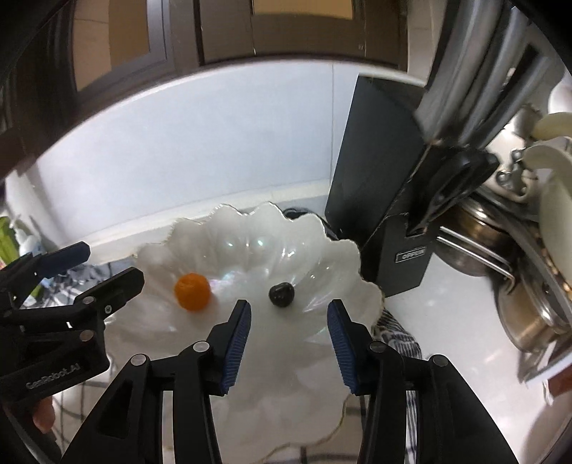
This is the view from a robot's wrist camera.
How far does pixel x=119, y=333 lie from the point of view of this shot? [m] Approx. 0.169 m.
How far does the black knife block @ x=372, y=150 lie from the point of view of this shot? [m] Approx. 0.166 m.
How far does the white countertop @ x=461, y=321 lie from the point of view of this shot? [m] Approx. 0.209 m.
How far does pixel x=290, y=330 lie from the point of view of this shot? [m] Approx. 0.221 m.
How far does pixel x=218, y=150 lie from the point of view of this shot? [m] Approx. 0.272 m.
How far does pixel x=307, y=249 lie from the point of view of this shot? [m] Approx. 0.257 m.
